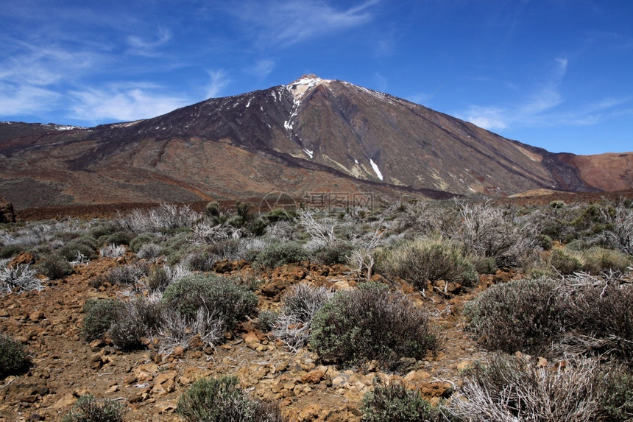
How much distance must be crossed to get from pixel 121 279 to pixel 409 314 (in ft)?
16.9

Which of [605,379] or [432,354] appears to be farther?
[432,354]

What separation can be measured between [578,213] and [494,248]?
8.07 m

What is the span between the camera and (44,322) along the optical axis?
4.31 m

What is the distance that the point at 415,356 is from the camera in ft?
9.04

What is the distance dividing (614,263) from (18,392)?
22.1 ft

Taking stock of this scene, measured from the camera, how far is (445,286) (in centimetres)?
434

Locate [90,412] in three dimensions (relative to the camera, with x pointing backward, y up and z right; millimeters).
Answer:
(-2279, -1232, -1388)

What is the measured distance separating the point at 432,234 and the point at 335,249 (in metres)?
2.02

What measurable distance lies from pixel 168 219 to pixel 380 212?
28.6 feet

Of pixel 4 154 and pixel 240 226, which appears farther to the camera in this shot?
pixel 4 154

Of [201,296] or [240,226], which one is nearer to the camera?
[201,296]

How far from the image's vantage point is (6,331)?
3.95 metres

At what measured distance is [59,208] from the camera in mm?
23000

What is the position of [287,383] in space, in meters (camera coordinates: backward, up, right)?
(-2.64, -1.22, -0.21)

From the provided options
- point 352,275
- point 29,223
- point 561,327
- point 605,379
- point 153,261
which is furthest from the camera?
point 29,223

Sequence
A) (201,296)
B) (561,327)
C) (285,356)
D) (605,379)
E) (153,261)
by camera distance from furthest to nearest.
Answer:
1. (153,261)
2. (201,296)
3. (285,356)
4. (561,327)
5. (605,379)

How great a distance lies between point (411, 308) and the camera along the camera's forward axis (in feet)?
9.89

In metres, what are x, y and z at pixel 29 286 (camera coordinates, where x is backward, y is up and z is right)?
(-5.84, -1.18, -4.52)

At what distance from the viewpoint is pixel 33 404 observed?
8.59 feet

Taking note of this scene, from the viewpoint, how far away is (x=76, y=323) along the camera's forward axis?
4277mm

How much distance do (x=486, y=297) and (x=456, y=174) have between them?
79542 millimetres

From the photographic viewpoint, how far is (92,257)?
8.28m
